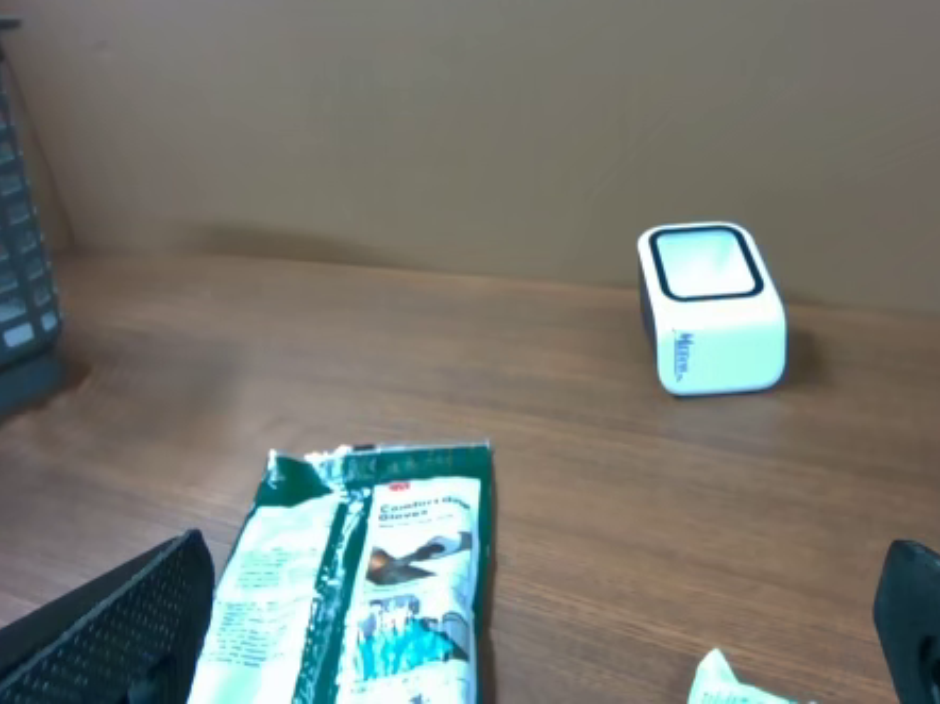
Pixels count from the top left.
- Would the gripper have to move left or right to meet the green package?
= left
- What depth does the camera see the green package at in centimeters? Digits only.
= 30.7
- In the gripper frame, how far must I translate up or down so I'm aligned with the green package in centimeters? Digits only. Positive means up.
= -17.5
